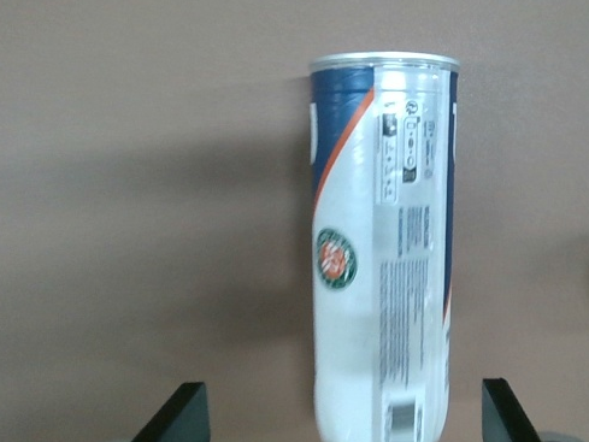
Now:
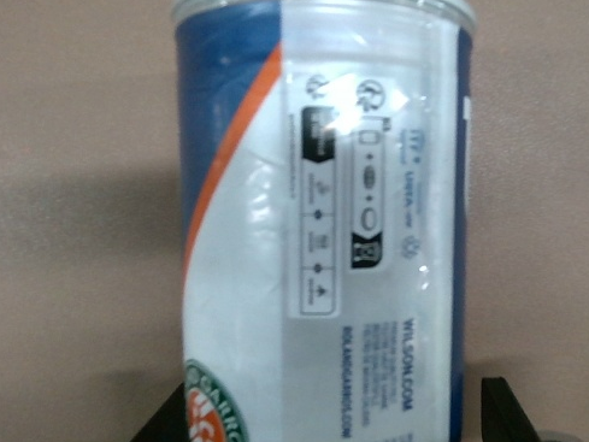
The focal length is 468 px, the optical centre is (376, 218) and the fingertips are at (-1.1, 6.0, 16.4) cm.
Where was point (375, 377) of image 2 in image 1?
[412, 231]
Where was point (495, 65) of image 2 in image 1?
[484, 74]
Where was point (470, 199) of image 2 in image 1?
[457, 152]
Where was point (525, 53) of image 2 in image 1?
[501, 67]
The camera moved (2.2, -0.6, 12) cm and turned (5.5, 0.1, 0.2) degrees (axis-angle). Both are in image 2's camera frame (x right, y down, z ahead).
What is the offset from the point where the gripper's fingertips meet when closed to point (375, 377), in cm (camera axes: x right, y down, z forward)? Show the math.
In image 1: (412, 231)
Lens distortion: small
Without the rotation = (412, 231) rotated by (-5.5, -0.1, -0.2) degrees = (412, 276)
Parallax in y = 276 - 377 = -101 px
Pixels from centre = 276 - 218 = 58 px
Depth = (focal length × move down - pixels from centre × move ahead) / parallax = (468 × (-0.6) - 58 × 12) / (-101) = (-280.8 - 696) / (-101) = -976.8 / (-101) = 9.7 cm
Right of the camera = (x - centre x) × depth / focal length = (375 - 376) × 9.7 / 468 = 0.0 cm
Down from the camera = (y - centre y) × depth / focal length = (377 - 218) × 9.7 / 468 = 3.3 cm
Offset = (right, down, depth) - fingertips = (0.0, 3.3, 9.7) - (-1.1, 6.0, 16.4) = (1.1, -2.7, -6.7) cm
Would closing now pinch that exact spot? no
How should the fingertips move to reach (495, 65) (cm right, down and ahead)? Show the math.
In image 1: (484, 74)
Lens distortion: small
Without the rotation = (484, 74) rotated by (-5.5, -0.1, -0.2) degrees = (480, 122)
Parallax in y = 122 - 65 = 57 px
Pixels from centre = 122 - 218 = -96 px
Depth = (focal length × move down - pixels from centre × move ahead) / parallax = (468 × (-0.6) - (-96) × 12) / 57 = (-280.8 - (-1152)) / 57 = 871.2 / 57 = 15.3 cm
Right of the camera = (x - centre x) × depth / focal length = (495 - 376) × 15.3 / 468 = 3.9 cm
Down from the camera = (y - centre y) × depth / focal length = (65 - 218) × 15.3 / 468 = -5.0 cm
Offset = (right, down, depth) - fingertips = (3.9, -5.0, 15.3) - (-1.1, 6.0, 16.4) = (5.0, -11.0, -1.1) cm
Would closing now pinch that exact spot? no
